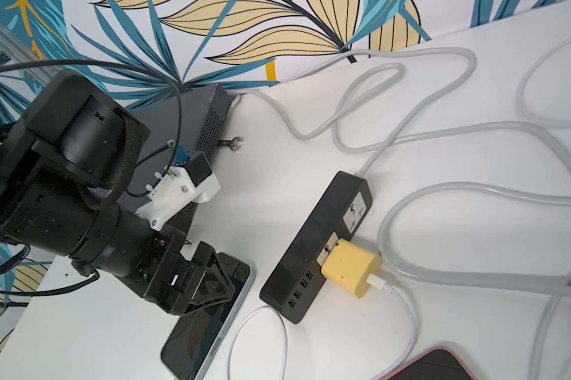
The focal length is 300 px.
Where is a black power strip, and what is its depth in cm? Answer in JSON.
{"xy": [296, 280], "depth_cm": 28.7}
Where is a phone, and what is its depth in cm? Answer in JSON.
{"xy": [191, 345], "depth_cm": 35.5}
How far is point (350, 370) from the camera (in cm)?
27.1
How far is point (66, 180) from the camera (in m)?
0.223
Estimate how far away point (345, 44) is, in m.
0.481
